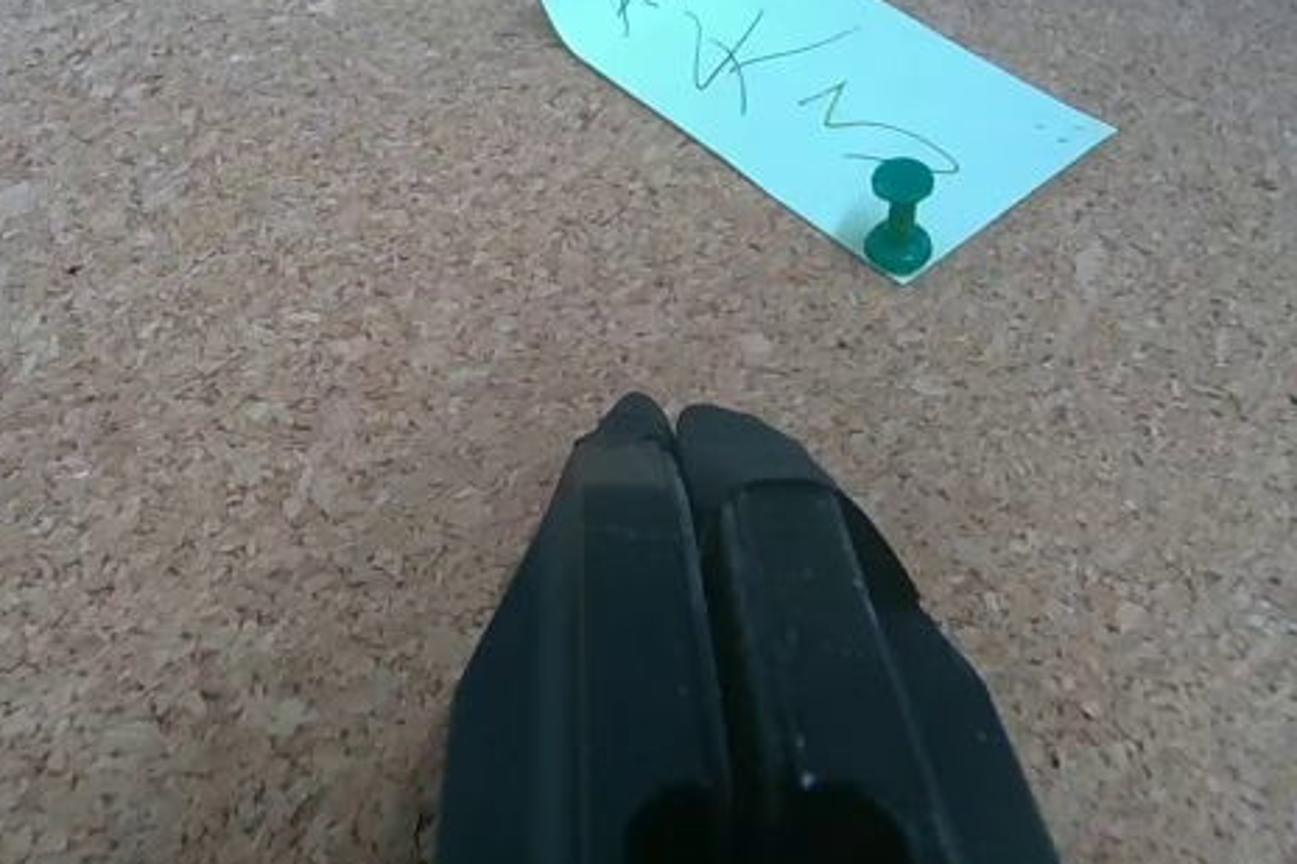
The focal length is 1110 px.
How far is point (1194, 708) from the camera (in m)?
0.097
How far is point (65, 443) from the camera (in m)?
0.106
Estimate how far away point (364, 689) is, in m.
0.092
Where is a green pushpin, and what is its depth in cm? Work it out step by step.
Position in the image: (895, 219)
Edge pixels: (897, 157), (897, 275)
Size in the image = 275 - 157 = 118 px
Real size ≈ 1.4 cm
Depth = focal length × real size / size in the image = 1110 × 1.4 / 118 = 13.2 cm
